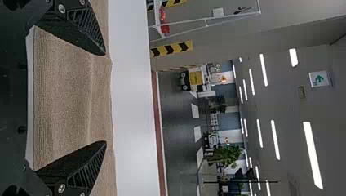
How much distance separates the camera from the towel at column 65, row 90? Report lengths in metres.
It's 0.255 metres away.
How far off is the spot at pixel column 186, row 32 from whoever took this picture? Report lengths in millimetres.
It's roughly 2111 millimetres from the lens.
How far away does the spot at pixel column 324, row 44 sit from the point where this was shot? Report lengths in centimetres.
It's 265.9 centimetres away.
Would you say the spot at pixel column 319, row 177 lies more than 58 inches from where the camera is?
Yes.
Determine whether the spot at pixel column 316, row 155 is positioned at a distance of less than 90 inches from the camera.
No.
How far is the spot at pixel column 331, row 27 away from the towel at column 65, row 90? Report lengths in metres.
I'd say 2.772 metres.
